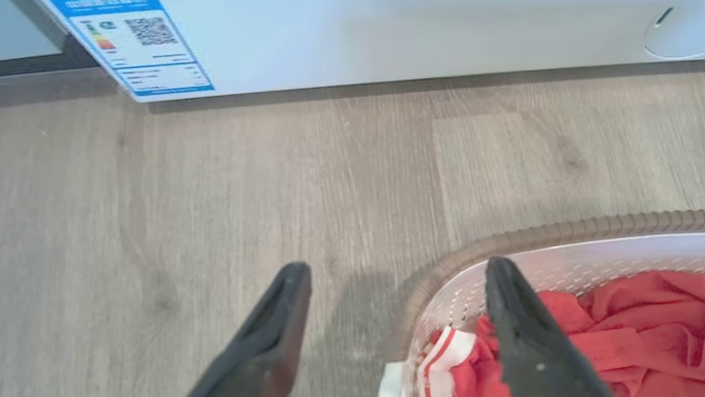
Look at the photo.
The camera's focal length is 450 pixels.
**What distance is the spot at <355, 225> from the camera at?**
38.3 cm

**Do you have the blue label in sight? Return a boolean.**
True

